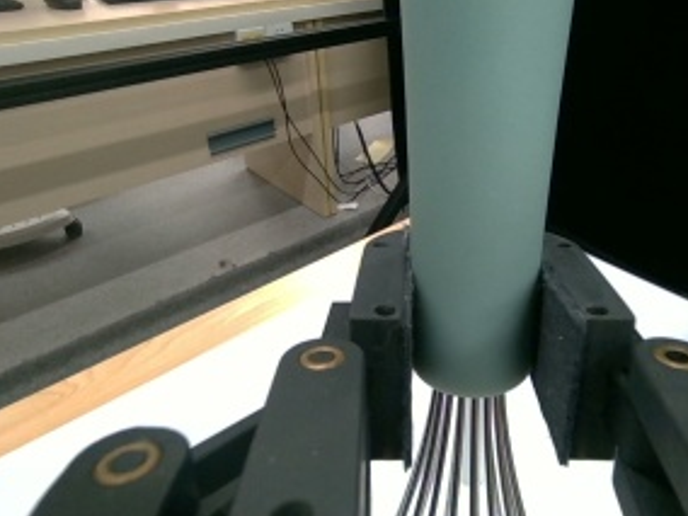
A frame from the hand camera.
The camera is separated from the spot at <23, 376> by one hundred thirty-eight centimetres.
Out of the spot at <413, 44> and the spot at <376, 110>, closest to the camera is the spot at <413, 44>.
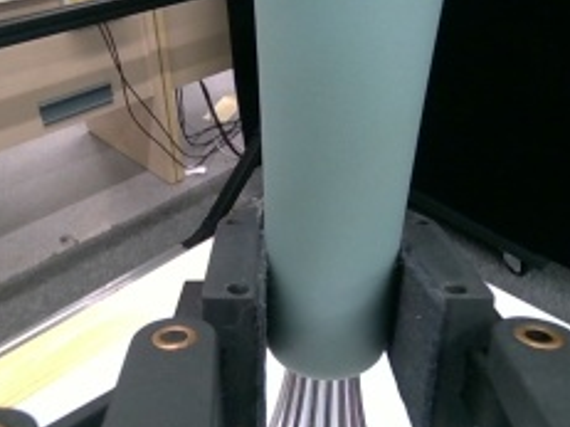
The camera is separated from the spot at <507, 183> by one hundred thirty centimetres.
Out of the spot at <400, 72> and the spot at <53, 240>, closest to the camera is the spot at <400, 72>.
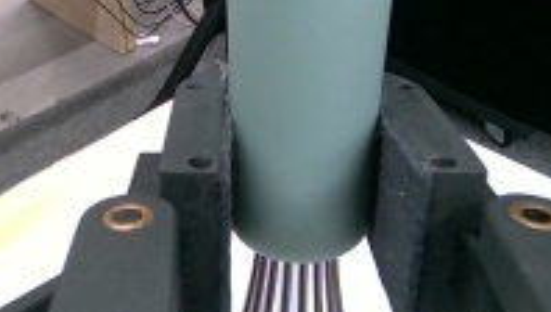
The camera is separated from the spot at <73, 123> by one hundred fifty-six centimetres.
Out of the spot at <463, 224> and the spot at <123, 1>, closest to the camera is the spot at <463, 224>.
